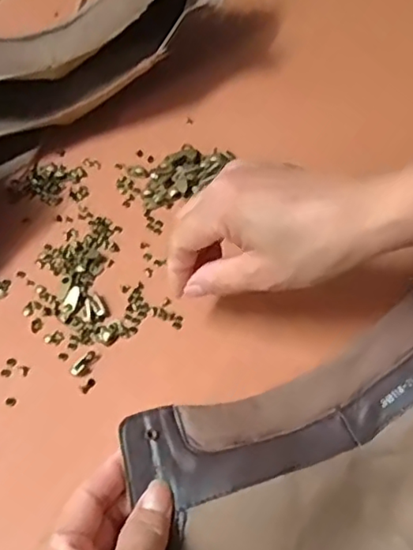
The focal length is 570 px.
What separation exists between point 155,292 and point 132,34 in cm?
23.0

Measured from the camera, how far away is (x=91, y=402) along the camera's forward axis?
1.132ft

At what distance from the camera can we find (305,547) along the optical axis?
264 mm

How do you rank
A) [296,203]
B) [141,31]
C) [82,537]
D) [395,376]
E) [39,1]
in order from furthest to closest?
[39,1] → [141,31] → [395,376] → [296,203] → [82,537]

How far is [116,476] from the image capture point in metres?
0.268

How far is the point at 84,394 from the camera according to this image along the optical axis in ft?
1.140

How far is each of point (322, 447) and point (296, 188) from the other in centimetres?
13.5

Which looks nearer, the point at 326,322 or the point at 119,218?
the point at 326,322

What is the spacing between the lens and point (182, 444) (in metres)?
0.282

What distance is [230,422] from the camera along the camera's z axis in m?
0.294

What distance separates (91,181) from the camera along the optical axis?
450 millimetres

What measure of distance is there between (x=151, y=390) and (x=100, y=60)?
0.286m

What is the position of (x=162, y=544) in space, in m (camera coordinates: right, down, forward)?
(-0.019, 0.116, 0.241)

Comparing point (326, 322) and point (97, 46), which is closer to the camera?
point (326, 322)

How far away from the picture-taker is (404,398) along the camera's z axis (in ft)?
1.010

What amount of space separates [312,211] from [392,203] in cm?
3.8

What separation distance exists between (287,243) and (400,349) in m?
0.106

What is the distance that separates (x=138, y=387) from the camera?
34.8cm

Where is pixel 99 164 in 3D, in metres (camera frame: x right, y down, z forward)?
(-0.079, -0.082, 0.459)

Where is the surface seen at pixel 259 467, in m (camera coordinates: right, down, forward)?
(0.027, 0.098, 0.282)

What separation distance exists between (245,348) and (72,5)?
0.407m

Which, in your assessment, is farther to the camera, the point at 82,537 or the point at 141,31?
the point at 141,31

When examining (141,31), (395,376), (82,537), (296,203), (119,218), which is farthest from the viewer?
(141,31)
